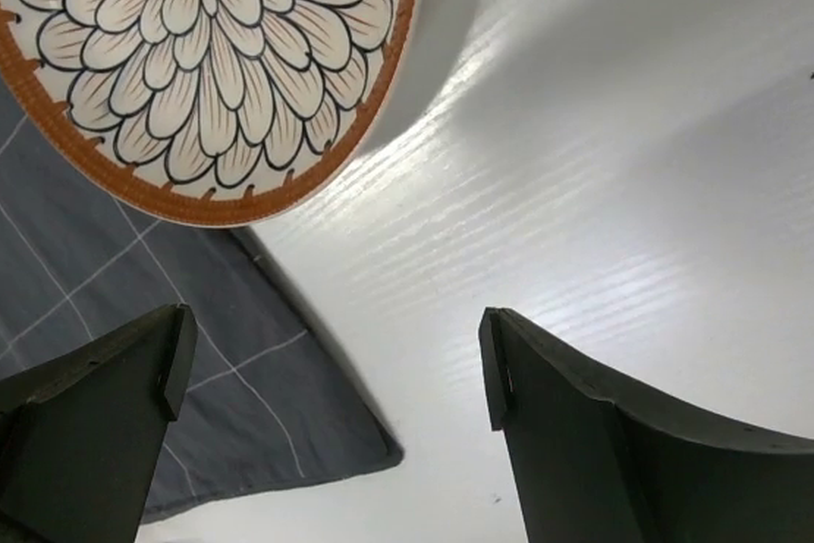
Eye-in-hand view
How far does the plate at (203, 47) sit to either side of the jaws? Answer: left 6.1 centimeters
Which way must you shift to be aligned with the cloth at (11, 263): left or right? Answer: left
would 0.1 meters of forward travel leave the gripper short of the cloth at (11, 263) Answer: yep
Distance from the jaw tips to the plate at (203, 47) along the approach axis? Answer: 14.0 centimeters
